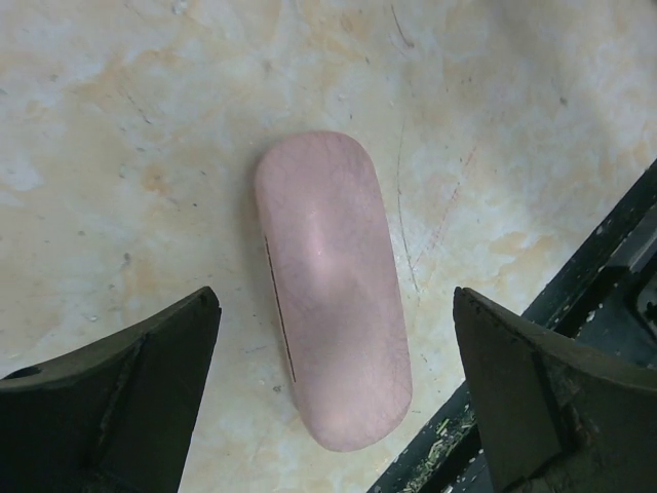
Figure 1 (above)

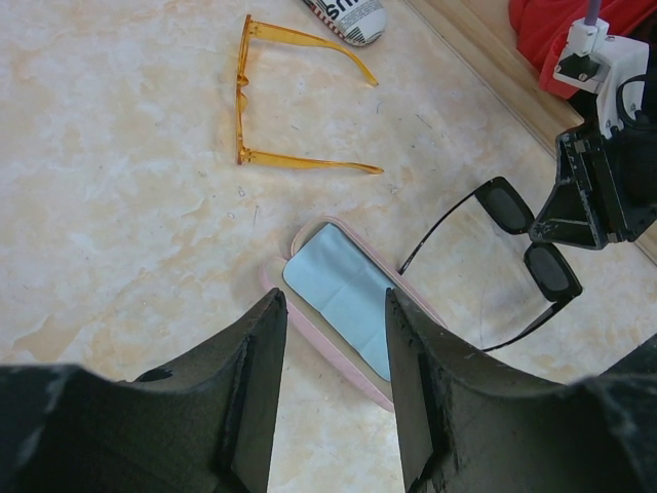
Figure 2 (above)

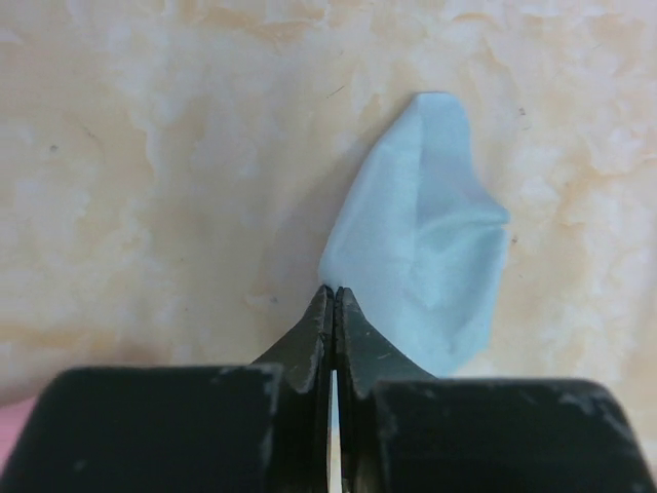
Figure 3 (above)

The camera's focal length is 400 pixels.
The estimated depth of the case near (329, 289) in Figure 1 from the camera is 18.5 cm.
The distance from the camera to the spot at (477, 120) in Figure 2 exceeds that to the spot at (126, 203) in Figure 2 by 14.6 cm.
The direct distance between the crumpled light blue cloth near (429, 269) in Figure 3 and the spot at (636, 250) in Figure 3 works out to 11.2 cm.
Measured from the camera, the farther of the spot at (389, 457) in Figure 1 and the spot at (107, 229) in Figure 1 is the spot at (389, 457) in Figure 1.
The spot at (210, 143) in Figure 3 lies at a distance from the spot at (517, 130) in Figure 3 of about 13.7 cm.
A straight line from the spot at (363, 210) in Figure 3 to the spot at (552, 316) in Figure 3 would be 10.9 cm long.
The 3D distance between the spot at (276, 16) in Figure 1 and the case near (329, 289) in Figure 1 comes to 14.6 cm.
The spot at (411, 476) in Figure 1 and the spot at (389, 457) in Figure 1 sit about 3.8 cm from each other.
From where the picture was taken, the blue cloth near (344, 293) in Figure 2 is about 35.0 cm away.
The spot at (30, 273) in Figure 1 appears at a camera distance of 17.9 cm.
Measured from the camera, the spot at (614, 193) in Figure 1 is 28.7 cm away.
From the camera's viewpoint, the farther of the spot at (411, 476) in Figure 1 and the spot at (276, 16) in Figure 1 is the spot at (411, 476) in Figure 1.
